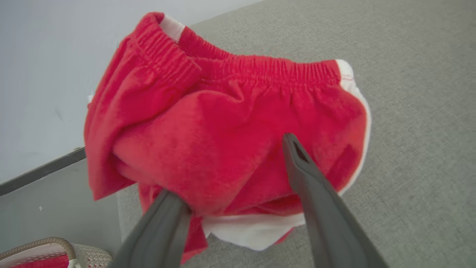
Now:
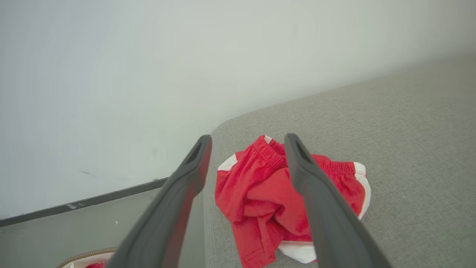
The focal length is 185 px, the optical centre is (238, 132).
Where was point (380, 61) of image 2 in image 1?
out of view
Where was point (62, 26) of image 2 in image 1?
out of view
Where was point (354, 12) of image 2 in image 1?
out of view
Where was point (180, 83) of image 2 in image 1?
out of view
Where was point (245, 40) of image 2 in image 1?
out of view
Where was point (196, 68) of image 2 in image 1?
out of view
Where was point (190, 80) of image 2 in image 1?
out of view
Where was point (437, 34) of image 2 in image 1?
out of view
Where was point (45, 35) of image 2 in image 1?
out of view
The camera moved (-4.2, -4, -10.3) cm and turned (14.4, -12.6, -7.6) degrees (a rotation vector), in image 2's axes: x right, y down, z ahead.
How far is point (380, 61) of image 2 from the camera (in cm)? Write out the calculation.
Match in image 1: out of view, so can't triangulate
Estimated depth ≈ 49.5 cm
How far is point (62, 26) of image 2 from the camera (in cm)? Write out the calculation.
Match in image 1: out of view, so can't triangulate
Estimated depth ≈ 37.1 cm
